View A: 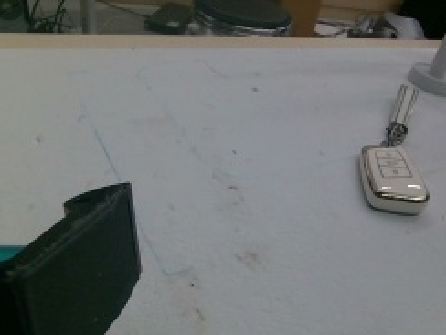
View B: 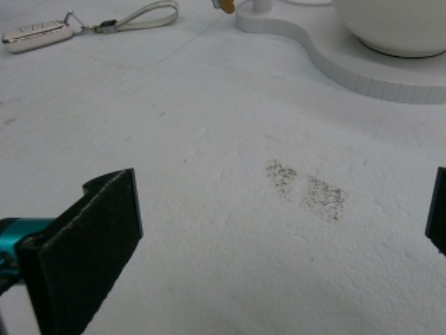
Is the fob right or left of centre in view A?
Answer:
right
